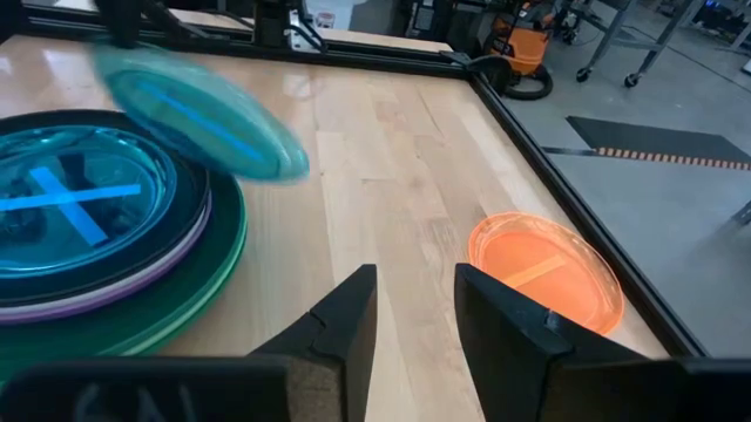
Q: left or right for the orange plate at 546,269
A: right
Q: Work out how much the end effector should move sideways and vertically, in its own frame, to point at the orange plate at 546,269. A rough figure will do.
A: right 166 mm and down 137 mm
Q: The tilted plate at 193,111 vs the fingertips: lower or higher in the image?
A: higher
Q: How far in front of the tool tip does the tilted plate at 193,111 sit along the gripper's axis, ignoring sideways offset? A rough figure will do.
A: 148 mm
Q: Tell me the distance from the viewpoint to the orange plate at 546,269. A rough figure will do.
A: 395 mm
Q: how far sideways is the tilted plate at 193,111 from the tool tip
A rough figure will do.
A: left 126 mm
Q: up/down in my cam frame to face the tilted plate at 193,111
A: up
